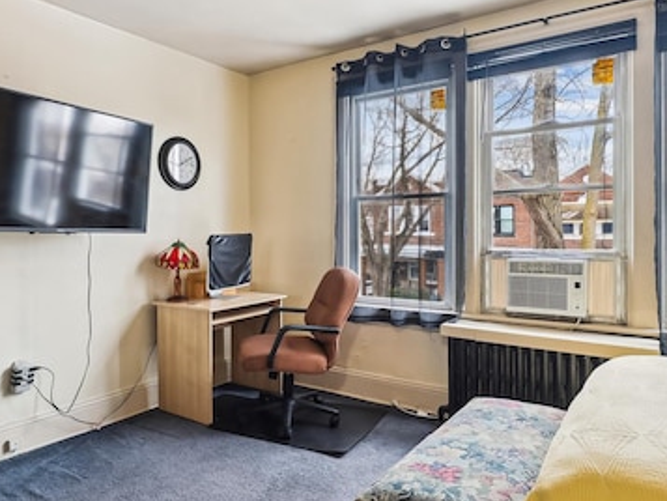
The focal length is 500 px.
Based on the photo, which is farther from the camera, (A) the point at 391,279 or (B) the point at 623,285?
(A) the point at 391,279

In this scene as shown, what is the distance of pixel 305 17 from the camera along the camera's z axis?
10.0ft

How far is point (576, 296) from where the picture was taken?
2.91 meters

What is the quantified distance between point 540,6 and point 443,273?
174cm

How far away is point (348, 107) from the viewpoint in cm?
367

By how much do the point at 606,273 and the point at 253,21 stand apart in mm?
2564

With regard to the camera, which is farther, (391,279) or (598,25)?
(391,279)

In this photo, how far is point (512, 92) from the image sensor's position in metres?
3.16

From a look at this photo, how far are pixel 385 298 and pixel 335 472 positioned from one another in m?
1.35

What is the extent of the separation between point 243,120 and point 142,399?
2.33m

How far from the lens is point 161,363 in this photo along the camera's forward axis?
3404 millimetres

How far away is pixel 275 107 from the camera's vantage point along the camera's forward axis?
4.05 metres

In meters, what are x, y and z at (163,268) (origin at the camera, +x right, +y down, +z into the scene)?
(-1.24, 0.12, 3.50)

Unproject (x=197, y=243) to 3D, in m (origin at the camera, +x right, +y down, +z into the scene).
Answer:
(-1.06, -0.06, 3.75)

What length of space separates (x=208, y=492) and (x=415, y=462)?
1189 mm

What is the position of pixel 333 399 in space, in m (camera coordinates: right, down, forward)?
(-0.02, 1.06, 3.69)

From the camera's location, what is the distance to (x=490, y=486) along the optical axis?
1529 mm

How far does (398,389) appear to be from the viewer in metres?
3.54

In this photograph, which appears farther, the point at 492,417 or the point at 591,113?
the point at 591,113

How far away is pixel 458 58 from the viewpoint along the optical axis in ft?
10.5

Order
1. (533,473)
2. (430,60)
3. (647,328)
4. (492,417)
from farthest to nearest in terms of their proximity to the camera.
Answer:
(430,60), (647,328), (492,417), (533,473)

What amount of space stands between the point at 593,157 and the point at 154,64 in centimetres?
290

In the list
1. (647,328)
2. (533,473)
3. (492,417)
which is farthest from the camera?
(647,328)
